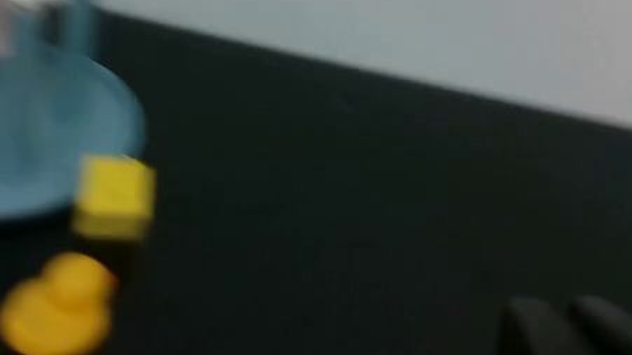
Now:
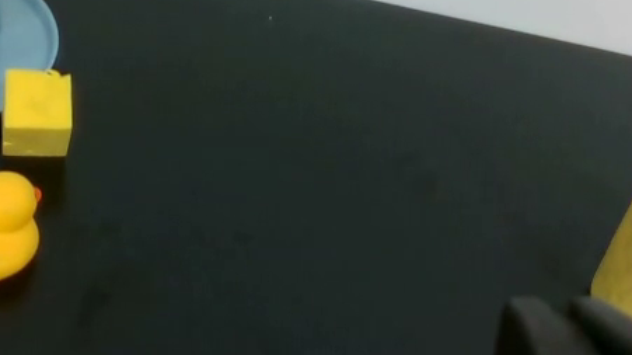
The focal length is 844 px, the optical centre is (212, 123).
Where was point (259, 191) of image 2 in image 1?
[325, 282]
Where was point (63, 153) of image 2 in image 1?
[136, 237]
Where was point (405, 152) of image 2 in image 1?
[470, 245]
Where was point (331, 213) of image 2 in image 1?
[395, 307]
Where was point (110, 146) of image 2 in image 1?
[180, 234]
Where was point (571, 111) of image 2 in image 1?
out of view
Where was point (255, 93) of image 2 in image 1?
[321, 182]
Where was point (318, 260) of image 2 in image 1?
out of view
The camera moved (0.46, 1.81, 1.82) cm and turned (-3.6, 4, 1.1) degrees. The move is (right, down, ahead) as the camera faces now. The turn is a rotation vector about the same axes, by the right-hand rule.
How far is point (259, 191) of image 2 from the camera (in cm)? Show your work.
Same point in image 1: (325, 282)
Lens distortion: small
With the camera's turn undone = (325, 282) rotated by (3.6, -4, -1.1) degrees = (267, 225)
Shift in y = 225 - 191 = 34 px
Pixels from centre = 225 - 123 = 102 px
Depth = (focal length × move down - pixels from centre × move ahead) / shift = (844 × 1.81 - 102 × 1.82) / 34 = (1527.64 - 185.64) / 34 = 1342 / 34 = 39.5 cm
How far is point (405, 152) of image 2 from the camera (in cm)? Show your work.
Same point in image 1: (470, 245)
Lens distortion: small
With the camera's turn undone = (470, 245) rotated by (3.6, -4, -1.1) degrees = (407, 185)
Shift in y = 185 - 152 = 33 px
Pixels from centre = 185 - 123 = 62 px
Depth = (focal length × move down - pixels from centre × move ahead) / shift = (844 × 1.81 - 62 × 1.82) / 33 = (1527.64 - 112.84) / 33 = 1414.8 / 33 = 42.9 cm
